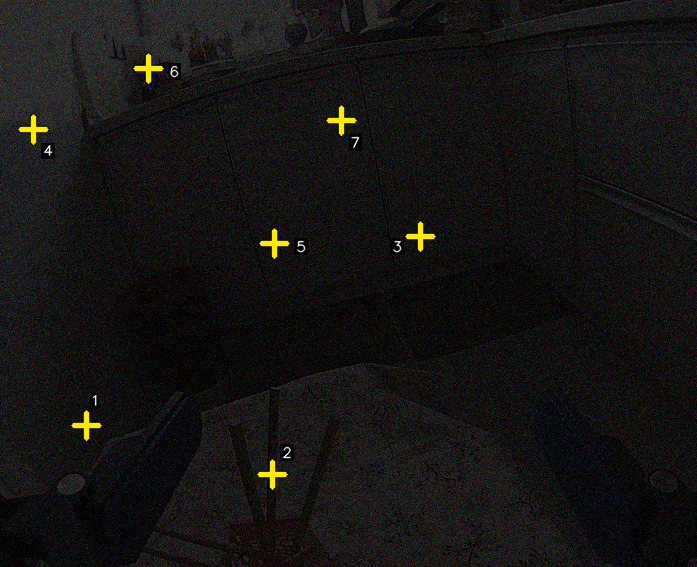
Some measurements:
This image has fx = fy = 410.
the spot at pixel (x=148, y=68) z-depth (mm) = 1385
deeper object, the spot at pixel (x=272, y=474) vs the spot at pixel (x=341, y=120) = spot at pixel (x=341, y=120)
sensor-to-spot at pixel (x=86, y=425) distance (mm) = 739
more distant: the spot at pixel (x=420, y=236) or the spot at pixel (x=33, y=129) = spot at pixel (x=420, y=236)
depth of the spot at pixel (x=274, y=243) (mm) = 1225
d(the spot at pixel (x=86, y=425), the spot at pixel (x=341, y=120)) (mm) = 1014
